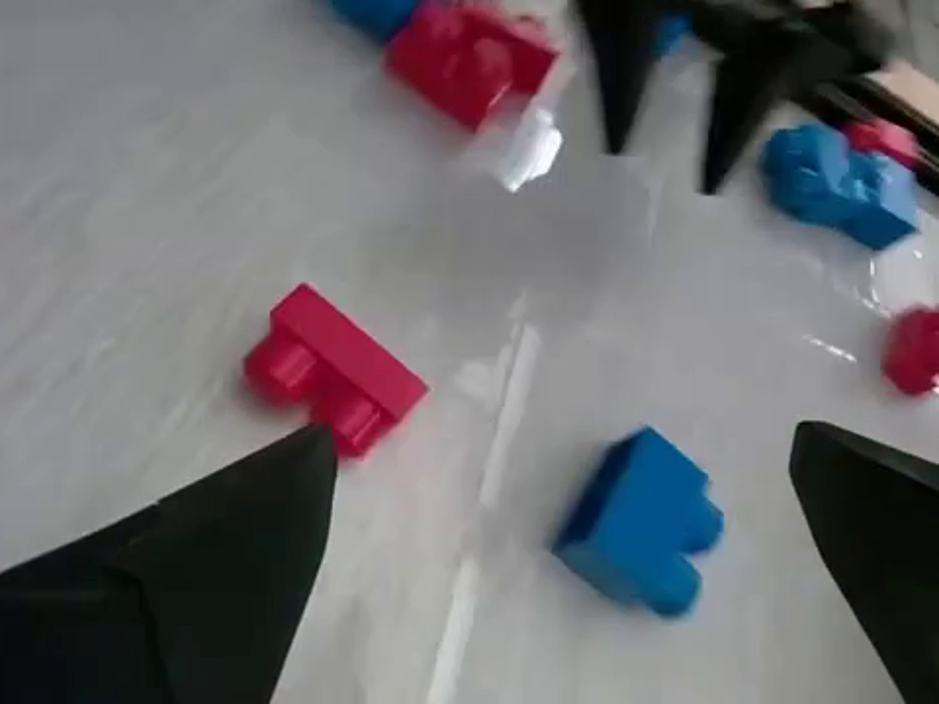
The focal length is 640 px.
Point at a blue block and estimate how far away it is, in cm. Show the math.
Position in the image: (646, 519)
Edge pixels: (610, 598), (687, 460)
Apparent size = √((687 - 610)² + (598 - 460)²) = 158 px
Actual size ≈ 7.0 cm
Depth = focal length × actual size / apparent size = 640 × 7.0 / 158 = 28.4 cm
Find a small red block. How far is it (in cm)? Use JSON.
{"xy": [877, 135], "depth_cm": 47.7}
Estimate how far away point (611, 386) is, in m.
0.33
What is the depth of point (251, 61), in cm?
31.9
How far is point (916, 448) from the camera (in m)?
0.41
